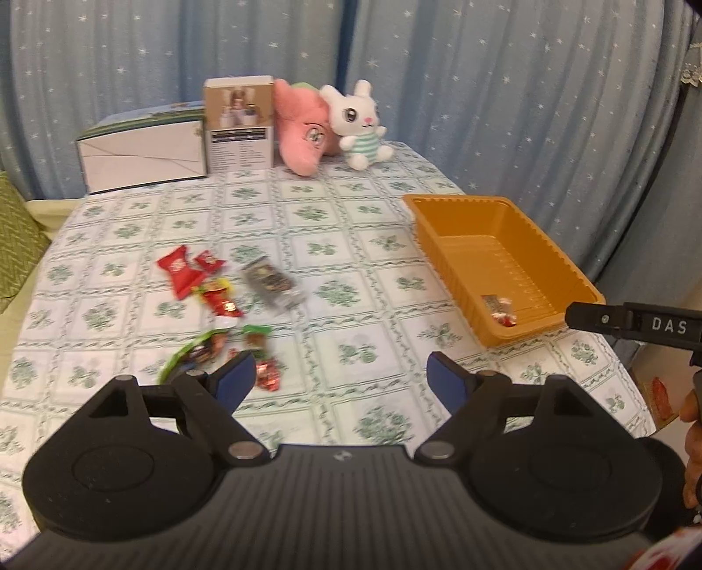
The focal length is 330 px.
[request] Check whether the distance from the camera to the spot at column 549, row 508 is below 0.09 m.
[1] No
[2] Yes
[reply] [2] Yes
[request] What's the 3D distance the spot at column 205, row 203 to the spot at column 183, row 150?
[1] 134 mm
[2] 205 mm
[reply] [1] 134 mm
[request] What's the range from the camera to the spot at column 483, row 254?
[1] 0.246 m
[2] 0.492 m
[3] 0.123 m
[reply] [2] 0.492 m
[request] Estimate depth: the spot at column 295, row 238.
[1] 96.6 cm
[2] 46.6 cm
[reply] [2] 46.6 cm
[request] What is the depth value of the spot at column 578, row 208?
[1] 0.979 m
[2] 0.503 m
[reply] [1] 0.979 m
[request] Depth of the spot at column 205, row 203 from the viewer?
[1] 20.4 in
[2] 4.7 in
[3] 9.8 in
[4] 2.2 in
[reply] [1] 20.4 in
